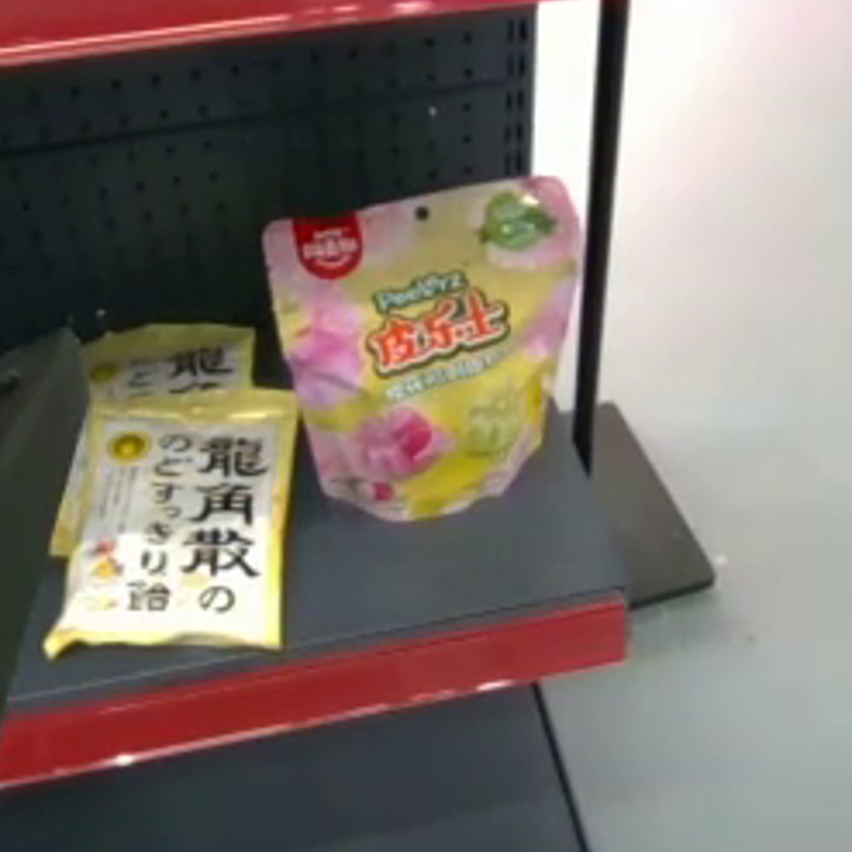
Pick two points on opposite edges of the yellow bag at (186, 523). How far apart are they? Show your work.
Physical size ≈ 11.9 cm
Edge pixels: (83, 516), (283, 531)
Size in pixels = √((283 - 83)² + (531 - 516)²) = 201 px
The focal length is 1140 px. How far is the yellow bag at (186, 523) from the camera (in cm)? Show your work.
Depth = focal length × physical size / size in pixels = 1140 × 11.9 / 201 = 67.5 cm
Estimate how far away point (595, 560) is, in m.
0.679
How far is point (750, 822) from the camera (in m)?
1.099
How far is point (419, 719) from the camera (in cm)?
106.6
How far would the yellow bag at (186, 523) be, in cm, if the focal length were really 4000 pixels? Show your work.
Depth = focal length × physical size / size in pixels = 4000 × 11.9 / 201 = 236.8 cm
